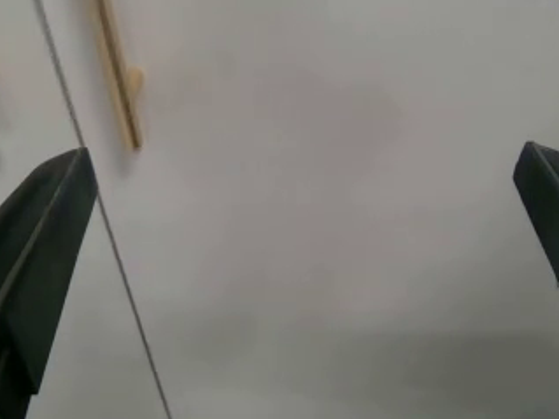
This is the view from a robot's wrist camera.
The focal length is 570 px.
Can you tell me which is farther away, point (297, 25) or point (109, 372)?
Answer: point (109, 372)
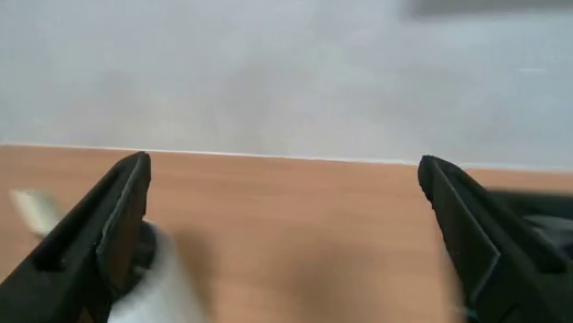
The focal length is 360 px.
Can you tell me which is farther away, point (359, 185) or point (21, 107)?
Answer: point (21, 107)
